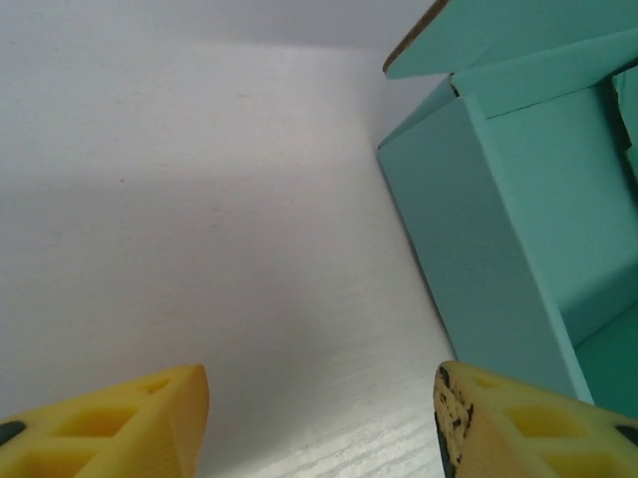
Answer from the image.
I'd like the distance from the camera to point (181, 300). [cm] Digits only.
10.7
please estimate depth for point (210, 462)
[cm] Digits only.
10.4
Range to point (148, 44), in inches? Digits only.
4.4
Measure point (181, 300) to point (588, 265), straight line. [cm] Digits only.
16.9
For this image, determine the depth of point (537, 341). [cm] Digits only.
9.9
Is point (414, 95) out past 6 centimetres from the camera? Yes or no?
yes
